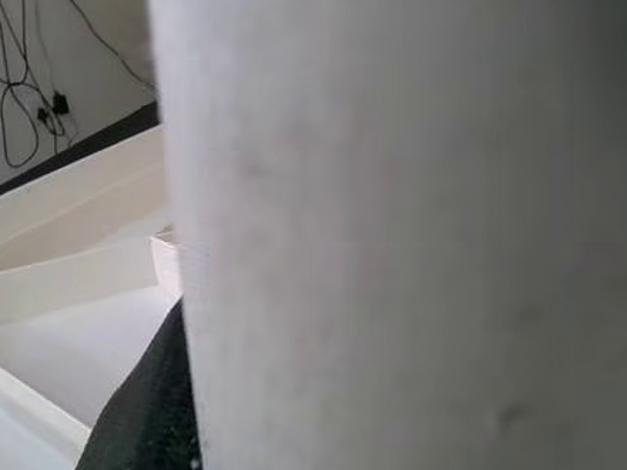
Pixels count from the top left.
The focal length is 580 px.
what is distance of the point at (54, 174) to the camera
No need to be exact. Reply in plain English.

From where the picture was taken, the point at (54, 174) is about 12 inches away.

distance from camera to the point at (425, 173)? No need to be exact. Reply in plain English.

The camera is separated from the point at (425, 173) by 2 inches.

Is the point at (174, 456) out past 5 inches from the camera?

no

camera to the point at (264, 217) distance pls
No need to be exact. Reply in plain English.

The point at (264, 217) sits 2 inches from the camera.

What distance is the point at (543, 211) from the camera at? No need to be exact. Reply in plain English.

From the viewpoint of this photo, the point at (543, 211) is 2 inches away.

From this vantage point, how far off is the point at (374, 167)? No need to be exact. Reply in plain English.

The distance from the camera to the point at (374, 167) is 2 inches.

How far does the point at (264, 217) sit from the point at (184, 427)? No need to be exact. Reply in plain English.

distance from the point at (184, 427) to the point at (264, 217) is roughly 1 inch

